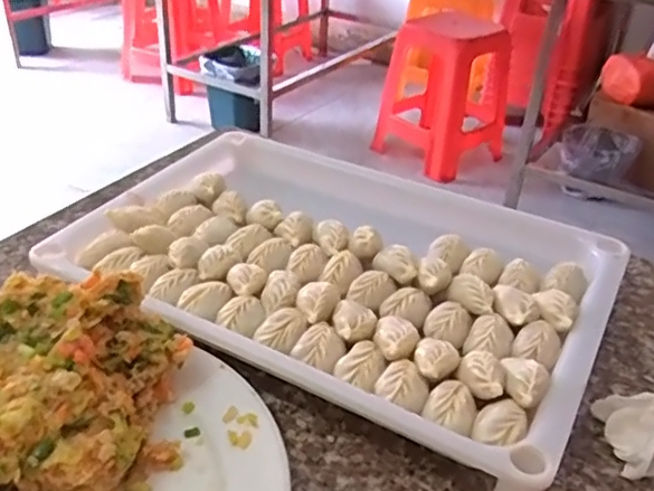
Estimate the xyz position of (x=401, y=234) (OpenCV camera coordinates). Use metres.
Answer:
(0.068, -0.010, 0.619)

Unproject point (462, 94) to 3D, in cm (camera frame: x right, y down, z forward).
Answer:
(43.4, -48.5, 219.5)

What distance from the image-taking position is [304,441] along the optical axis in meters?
0.409

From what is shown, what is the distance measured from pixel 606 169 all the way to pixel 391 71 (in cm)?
83.0

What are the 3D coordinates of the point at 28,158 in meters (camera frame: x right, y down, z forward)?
(-1.124, -0.329, 2.490)

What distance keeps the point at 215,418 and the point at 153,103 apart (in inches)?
93.95

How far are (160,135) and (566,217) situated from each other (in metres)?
1.428

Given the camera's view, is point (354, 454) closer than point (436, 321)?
Yes

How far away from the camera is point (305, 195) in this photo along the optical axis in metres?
0.642

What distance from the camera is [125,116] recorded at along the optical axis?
2588 mm

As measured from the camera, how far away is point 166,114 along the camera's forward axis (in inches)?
99.67

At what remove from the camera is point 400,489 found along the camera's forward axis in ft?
1.264

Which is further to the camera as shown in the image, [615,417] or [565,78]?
[565,78]

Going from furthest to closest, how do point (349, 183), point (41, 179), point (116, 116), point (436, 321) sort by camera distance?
point (116, 116)
point (41, 179)
point (349, 183)
point (436, 321)

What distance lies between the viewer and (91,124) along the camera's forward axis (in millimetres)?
2613

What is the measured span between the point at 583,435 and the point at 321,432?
16.6cm

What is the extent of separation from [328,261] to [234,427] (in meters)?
0.161

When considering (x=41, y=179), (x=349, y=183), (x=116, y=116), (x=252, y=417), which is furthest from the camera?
(x=116, y=116)

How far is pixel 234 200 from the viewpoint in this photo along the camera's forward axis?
559mm

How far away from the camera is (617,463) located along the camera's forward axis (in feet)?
1.336

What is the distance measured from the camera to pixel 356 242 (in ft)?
1.677

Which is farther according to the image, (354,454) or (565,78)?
(565,78)

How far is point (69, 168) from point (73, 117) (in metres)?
0.411
